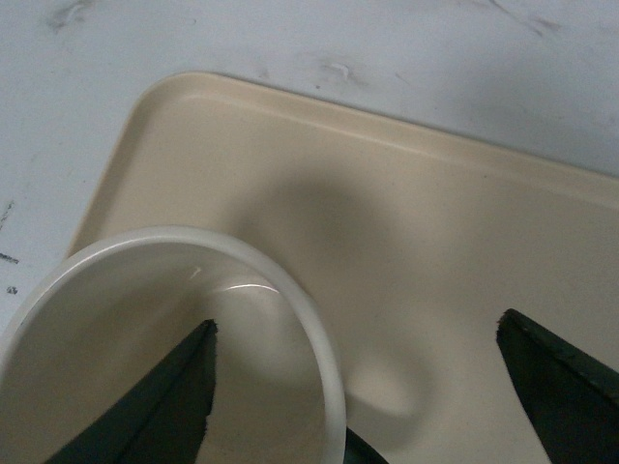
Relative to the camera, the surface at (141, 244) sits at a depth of 11 centimetres.
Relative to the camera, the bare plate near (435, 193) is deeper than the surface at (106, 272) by 7 centimetres.
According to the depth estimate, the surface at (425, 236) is 18 centimetres from the camera.
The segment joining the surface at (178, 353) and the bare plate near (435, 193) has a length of 14 centimetres.
